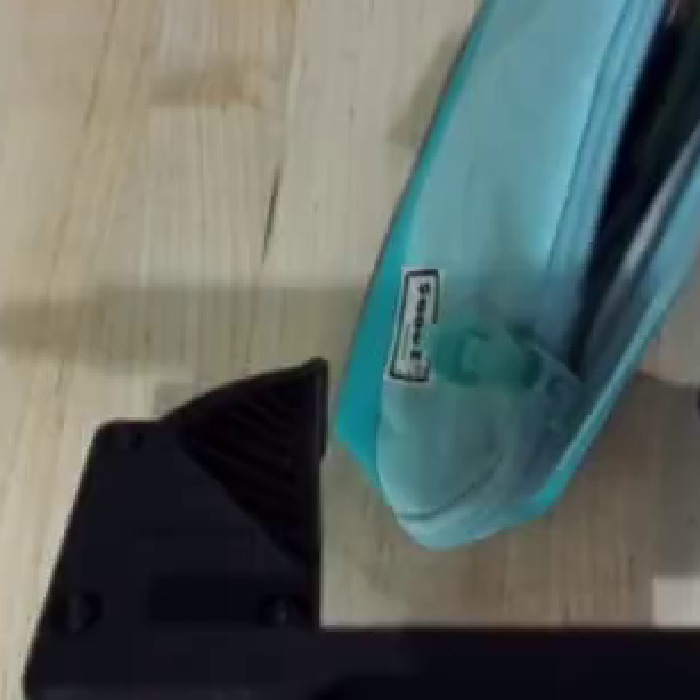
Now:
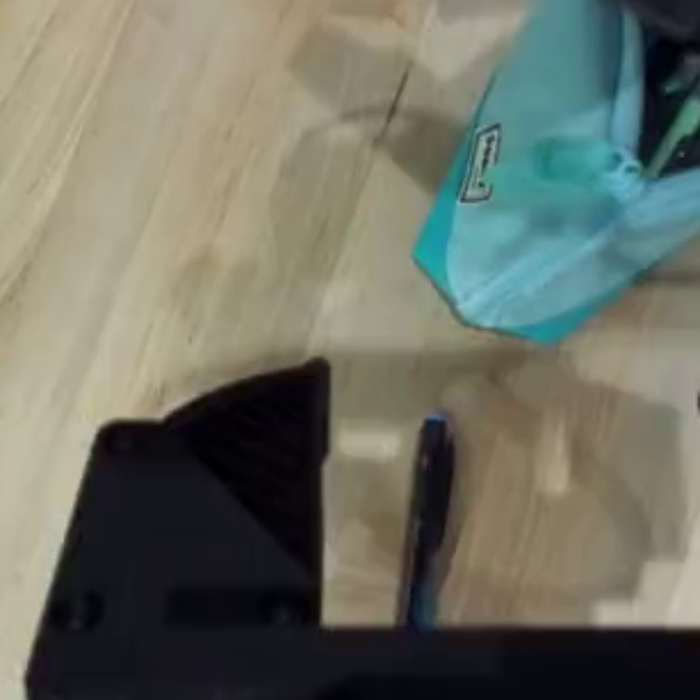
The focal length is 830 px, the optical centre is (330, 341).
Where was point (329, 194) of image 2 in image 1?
[205, 360]
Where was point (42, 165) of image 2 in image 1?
out of view
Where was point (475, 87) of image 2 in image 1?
[373, 178]
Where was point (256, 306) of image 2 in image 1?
hidden
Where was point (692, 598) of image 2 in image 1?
out of view
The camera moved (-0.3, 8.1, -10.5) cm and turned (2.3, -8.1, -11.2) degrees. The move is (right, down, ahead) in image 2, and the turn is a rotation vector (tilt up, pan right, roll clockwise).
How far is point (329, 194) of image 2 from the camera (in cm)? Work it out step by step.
Same point in image 1: (205, 360)
Lens distortion: small
Corrected for the turn = (205, 360) rotated by (-2.3, 8.1, 11.2) degrees = (318, 380)
Parallax in y = 380 - 194 = 186 px
Pixels from centre = 380 - 341 = 39 px
Depth = (focal length · move down - pixels from centre · move ahead) / parallax = (830 · 8.1 - 39 · (-10.5)) / 186 = (6723 - (-409.5)) / 186 = 7132.5 / 186 = 38.3 cm
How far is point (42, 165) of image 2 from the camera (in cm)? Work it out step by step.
Same point in image 1: out of view, so can't triangulate
Depth ≈ 39.8 cm
